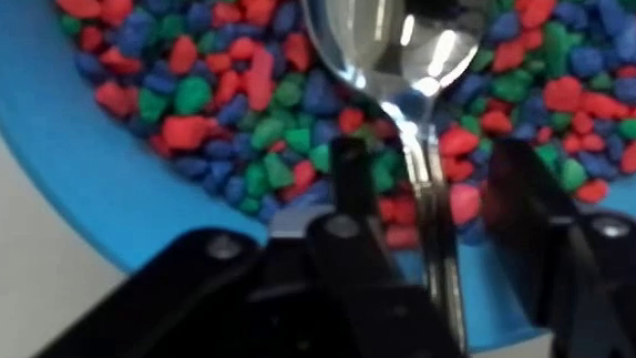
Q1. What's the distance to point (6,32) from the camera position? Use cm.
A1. That's 13 cm.

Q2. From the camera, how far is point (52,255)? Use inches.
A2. It's about 9 in away.

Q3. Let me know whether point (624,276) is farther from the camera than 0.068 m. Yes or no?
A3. Yes

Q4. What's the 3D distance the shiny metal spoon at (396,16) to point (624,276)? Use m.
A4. Somewhere around 0.07 m.

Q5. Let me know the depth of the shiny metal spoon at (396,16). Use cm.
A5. Looks like 16 cm.

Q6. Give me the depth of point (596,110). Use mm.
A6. I'd say 179 mm.

